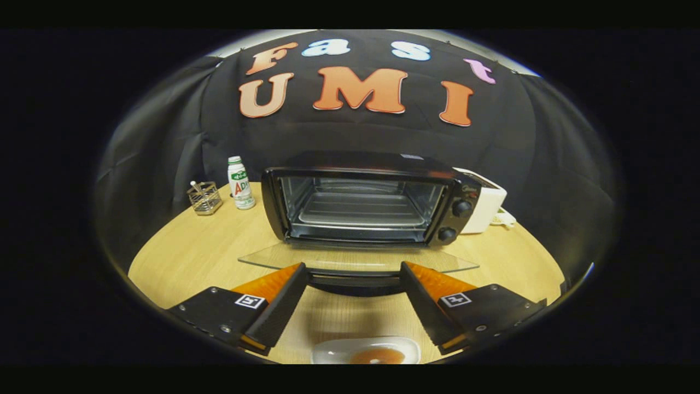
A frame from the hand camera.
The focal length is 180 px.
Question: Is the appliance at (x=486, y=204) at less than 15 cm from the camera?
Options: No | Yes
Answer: No

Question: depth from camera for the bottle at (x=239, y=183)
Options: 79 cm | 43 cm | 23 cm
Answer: 43 cm

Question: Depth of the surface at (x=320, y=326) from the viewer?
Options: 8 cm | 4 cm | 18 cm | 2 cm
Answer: 18 cm

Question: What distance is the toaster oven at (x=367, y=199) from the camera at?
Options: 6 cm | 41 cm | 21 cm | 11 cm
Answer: 41 cm

